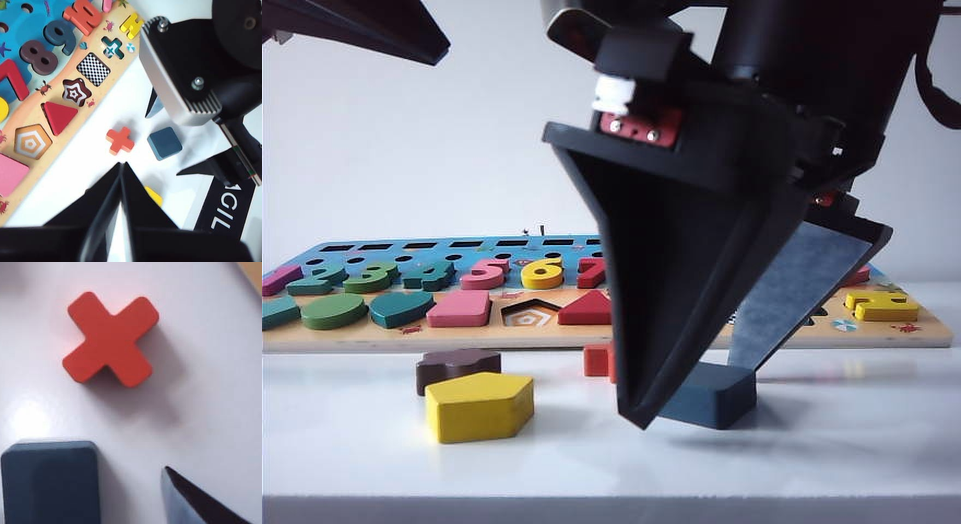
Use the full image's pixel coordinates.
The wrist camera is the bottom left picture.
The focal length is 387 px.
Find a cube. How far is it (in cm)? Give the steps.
Position in the image: (50, 490)
Edges: (3, 493), (99, 490)
Size in the image = sqrt((99 - 3)^2 + (493 - 490)^2) = 96 px
Real size ≈ 3.2 cm
Depth = focal length * real size / size in the image = 387 * 3.2 / 96 = 12.9 cm
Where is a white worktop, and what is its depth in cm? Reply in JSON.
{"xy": [241, 424], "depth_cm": 13.6}
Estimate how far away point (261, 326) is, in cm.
13.1
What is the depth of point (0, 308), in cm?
13.7
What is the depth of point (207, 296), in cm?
13.1
